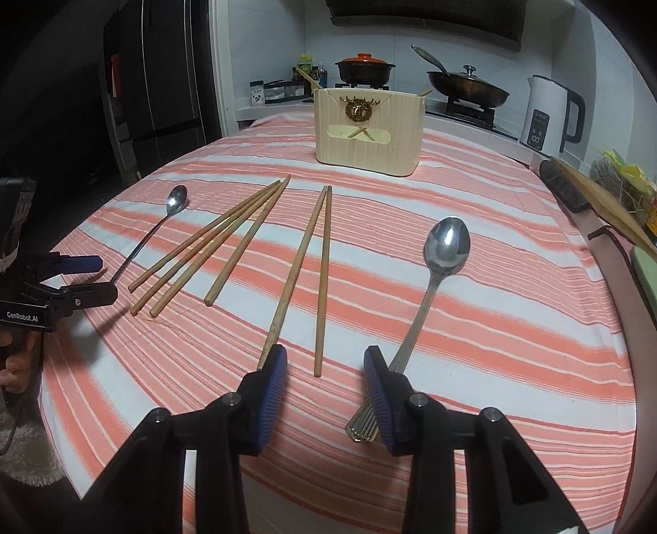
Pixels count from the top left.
The actual distance between the holder @ (367, 127) and the ribbed spoon @ (431, 287) is close to 25 cm.
Of the holder @ (367, 127) and the ribbed spoon @ (431, 287), the more distant from the viewpoint is the holder.
The nearer to the camera, of pixel (254, 115) and pixel (454, 123), is pixel (454, 123).
